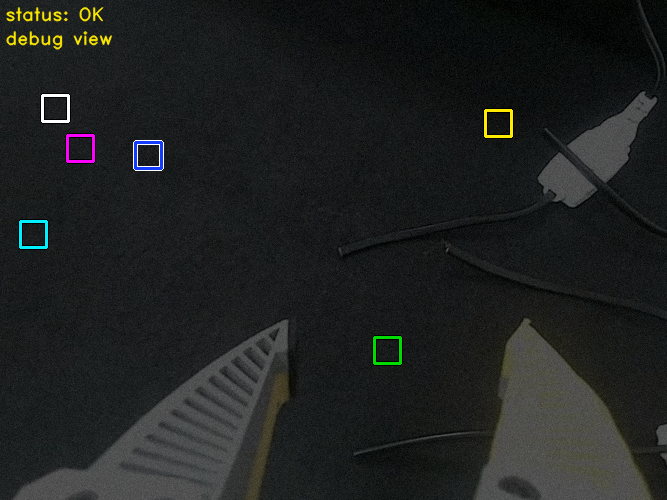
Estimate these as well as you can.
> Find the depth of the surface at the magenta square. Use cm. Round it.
The surface at the magenta square lies at roughly 25 cm from the camera.
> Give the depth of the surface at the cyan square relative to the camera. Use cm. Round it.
The surface at the cyan square sits 22 cm from the camera.
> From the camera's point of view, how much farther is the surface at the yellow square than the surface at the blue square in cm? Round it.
The additional distance from the camera to the surface at the yellow square, beyond the surface at the blue square, is 6 cm.
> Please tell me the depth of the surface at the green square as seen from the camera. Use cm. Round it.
In this image, the depth of the surface at the green square is roughly 22 cm.
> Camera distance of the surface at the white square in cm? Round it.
The surface at the white square lies at roughly 26 cm from the camera.
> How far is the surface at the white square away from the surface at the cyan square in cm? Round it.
The Euclidean distance from the surface at the white square to the surface at the cyan square measures 8 cm.
